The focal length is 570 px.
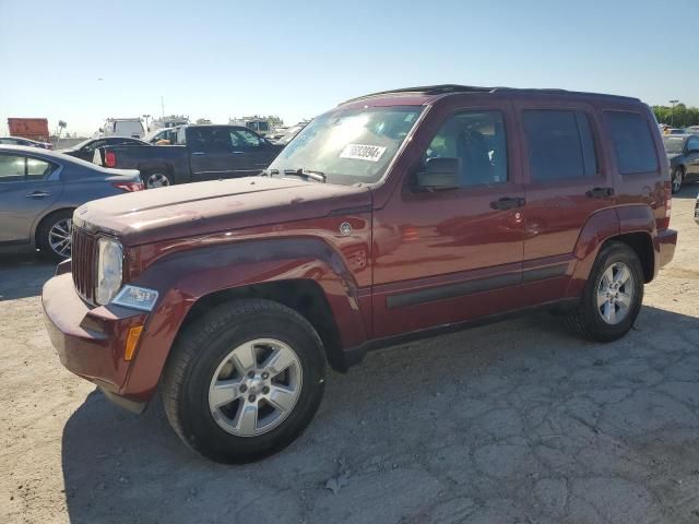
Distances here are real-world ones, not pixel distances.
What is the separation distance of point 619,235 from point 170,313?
11.6ft

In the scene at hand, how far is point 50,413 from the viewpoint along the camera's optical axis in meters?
3.55

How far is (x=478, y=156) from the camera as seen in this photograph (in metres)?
3.80

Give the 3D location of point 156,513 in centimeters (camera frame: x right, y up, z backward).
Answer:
(-89, -116, -262)

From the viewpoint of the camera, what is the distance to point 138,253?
272 cm

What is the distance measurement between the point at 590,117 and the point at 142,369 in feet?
12.1

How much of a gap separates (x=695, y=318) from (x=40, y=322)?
232 inches

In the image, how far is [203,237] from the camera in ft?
9.24

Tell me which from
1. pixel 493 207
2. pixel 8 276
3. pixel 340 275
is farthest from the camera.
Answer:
pixel 8 276

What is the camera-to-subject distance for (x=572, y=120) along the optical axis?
431cm

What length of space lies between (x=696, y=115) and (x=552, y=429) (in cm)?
8477

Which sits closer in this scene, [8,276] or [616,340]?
[616,340]

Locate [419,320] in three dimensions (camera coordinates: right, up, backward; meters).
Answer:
(0.44, -0.37, -3.57)

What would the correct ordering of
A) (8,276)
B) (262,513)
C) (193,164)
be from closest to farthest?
(262,513) → (8,276) → (193,164)

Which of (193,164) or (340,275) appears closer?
(340,275)

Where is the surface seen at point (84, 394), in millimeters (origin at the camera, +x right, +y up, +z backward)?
(-1758, -881, -3783)

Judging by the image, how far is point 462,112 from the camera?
3.72 m

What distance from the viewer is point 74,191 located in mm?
7266

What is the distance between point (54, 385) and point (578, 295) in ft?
12.7

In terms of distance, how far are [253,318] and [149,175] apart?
425 inches

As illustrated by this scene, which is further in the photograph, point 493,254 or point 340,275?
point 493,254

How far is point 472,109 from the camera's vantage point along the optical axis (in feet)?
12.3

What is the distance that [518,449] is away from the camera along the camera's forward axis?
3086 mm
